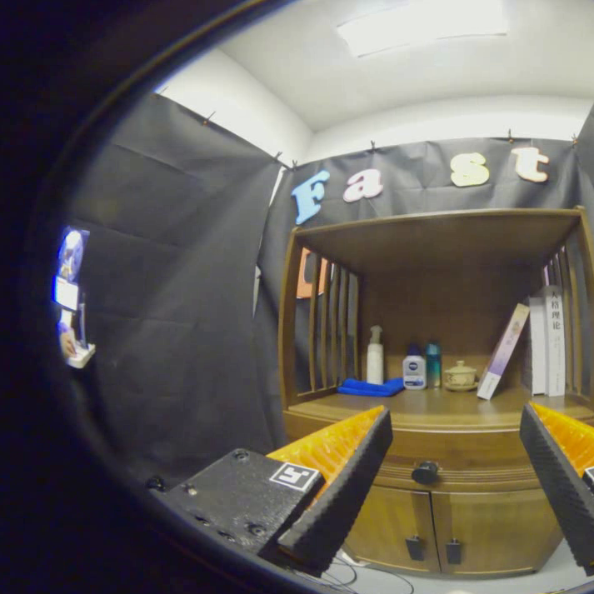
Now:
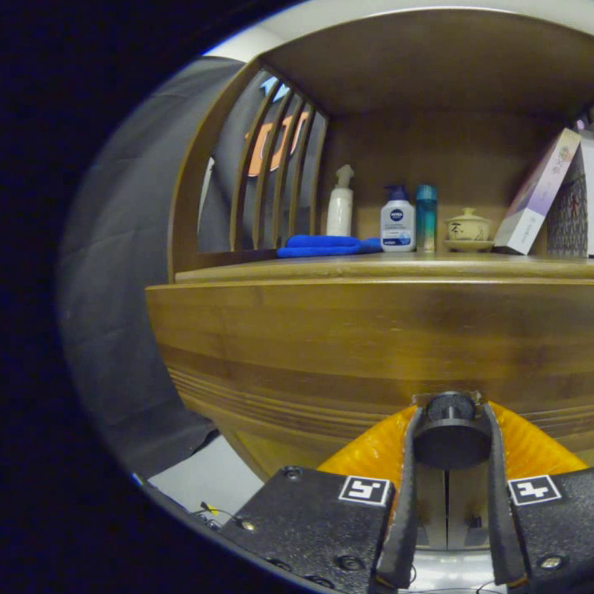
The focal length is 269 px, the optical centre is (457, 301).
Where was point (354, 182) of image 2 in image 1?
[383, 337]
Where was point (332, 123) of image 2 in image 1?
[362, 280]
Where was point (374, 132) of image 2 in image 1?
[394, 291]
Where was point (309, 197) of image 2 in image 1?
[353, 340]
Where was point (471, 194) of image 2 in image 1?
[464, 345]
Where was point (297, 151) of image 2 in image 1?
[341, 308]
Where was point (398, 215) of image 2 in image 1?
[414, 366]
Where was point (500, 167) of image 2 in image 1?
[487, 318]
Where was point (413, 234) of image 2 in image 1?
[425, 378]
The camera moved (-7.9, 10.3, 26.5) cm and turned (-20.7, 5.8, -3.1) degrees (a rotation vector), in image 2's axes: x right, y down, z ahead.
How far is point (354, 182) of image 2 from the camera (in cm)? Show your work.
In image 1: (383, 337)
Lens distortion: too large to triangulate
Estimated depth ≈ 49.7 cm
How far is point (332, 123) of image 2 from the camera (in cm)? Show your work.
In image 1: (362, 280)
Lens distortion: too large to triangulate
Estimated depth ≈ 44.2 cm
